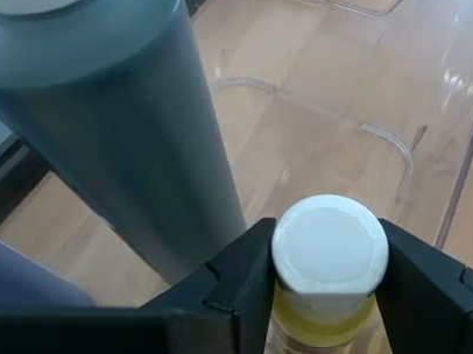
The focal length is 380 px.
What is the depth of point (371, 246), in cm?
8.3
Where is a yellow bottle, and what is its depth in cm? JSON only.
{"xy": [326, 264], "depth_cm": 8.1}
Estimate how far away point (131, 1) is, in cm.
7.0
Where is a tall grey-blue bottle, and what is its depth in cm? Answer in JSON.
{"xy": [101, 107], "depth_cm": 7.2}
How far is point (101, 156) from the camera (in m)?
0.082
